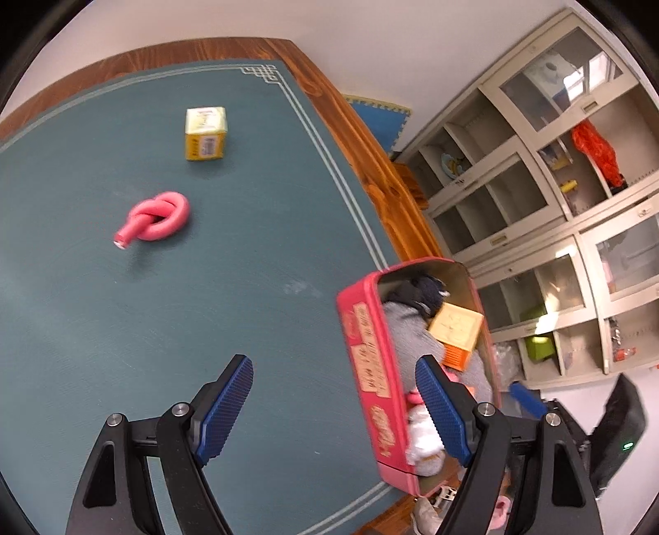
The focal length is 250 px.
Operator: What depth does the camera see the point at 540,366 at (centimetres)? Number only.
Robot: 118
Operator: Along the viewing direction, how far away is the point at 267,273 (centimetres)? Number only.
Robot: 25
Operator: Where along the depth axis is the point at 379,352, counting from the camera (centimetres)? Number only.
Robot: 22
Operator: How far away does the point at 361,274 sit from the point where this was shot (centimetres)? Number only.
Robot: 30
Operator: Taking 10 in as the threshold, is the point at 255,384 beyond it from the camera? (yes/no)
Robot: no
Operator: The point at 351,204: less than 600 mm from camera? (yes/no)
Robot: yes
